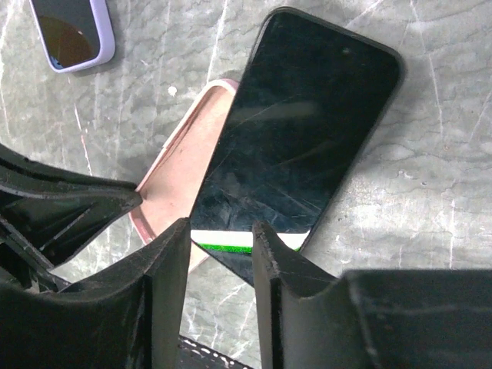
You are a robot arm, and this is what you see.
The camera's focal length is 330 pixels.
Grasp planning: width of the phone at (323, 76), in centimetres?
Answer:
7.0 centimetres
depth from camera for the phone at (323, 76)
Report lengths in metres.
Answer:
0.159 metres
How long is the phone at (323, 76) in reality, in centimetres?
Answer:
14.6 centimetres
